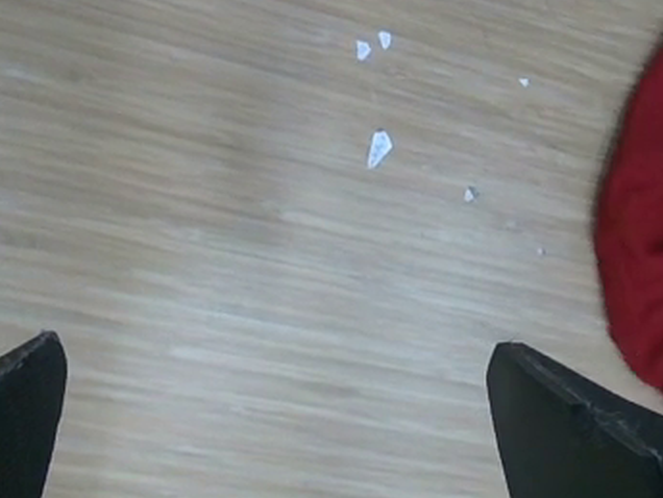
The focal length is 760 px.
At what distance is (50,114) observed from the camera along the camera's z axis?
292mm

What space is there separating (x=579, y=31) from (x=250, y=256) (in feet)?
0.568

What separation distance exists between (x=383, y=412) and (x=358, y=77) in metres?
0.150

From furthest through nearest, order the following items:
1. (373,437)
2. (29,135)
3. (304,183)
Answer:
(373,437), (304,183), (29,135)

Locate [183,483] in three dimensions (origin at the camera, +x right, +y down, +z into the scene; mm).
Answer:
(-66, 105, 331)

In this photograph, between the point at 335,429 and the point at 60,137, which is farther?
the point at 335,429

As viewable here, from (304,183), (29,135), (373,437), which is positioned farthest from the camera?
(373,437)

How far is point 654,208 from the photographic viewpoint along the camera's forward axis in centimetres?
34.9

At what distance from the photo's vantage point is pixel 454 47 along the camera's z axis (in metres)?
0.323

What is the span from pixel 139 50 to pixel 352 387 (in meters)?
0.171

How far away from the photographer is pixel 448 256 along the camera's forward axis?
34.0 centimetres

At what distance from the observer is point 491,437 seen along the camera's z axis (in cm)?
36.2

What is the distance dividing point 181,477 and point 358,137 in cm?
16.8

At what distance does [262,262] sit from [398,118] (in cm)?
8.4

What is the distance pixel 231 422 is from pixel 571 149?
0.639ft

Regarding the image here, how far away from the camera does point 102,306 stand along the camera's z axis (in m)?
0.310

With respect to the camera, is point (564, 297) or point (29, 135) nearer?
point (29, 135)

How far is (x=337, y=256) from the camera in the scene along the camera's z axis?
1.078ft

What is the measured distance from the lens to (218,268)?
318 millimetres

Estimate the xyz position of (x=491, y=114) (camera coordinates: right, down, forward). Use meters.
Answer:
(0.069, -0.058, 0.333)

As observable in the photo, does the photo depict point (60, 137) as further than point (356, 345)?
No

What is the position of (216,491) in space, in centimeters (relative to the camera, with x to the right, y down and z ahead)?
(-5.2, 10.9, 33.6)

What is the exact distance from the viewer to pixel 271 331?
32.8 centimetres
